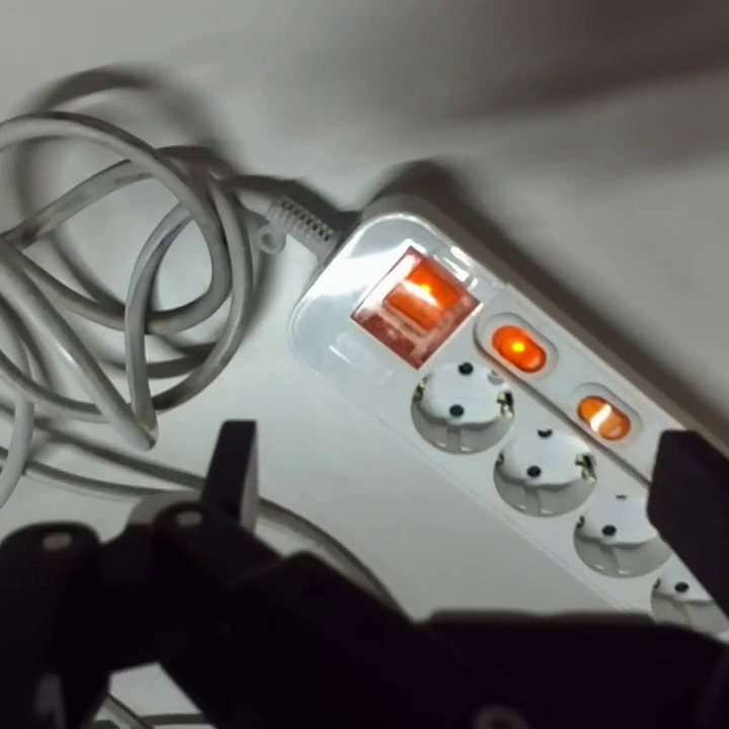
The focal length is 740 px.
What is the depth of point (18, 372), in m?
0.317
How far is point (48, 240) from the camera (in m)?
0.318
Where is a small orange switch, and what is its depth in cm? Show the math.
Location: (515, 345)
Endpoints: (498, 328), (540, 370)
Size in pixels = √((540 − 498)² + (370 − 328)²) = 59 px
Real size ≈ 2.2 cm
Distance = focal length × real size ÷ size in pixels = 740 × 2.2 ÷ 59 = 27.6 cm
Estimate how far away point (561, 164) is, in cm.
27.6
